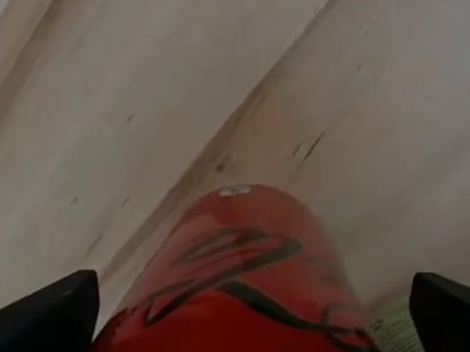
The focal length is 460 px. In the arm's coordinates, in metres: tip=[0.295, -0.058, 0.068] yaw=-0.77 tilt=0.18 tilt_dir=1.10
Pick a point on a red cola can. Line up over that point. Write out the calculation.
Red cola can: pixel (243, 281)
Spot straight below the gripper: (259, 294)
Offset right in the image ≈ -0.003 m
Offset up in the image ≈ 0.011 m
Image right, in the arm's axes = (cos(yaw), sin(yaw)) = (cos(-0.77), sin(-0.77)) = (0.718, -0.696)
Image up, in the arm's axes = (-sin(yaw), cos(yaw)) = (0.696, 0.718)
Move = offset right × image right + offset up × image up = -0.003 × (0.718, -0.696) + 0.011 × (0.696, 0.718) = (0.006, 0.010) m
Goal = tip + move = (0.295, -0.058) + (0.006, 0.010) = (0.301, -0.048) m
Length of the move = √(0.006² + 0.010²) = 0.012 m
Lined up before moving (within 0.02 m)? 0.012 < 0.02, so yes
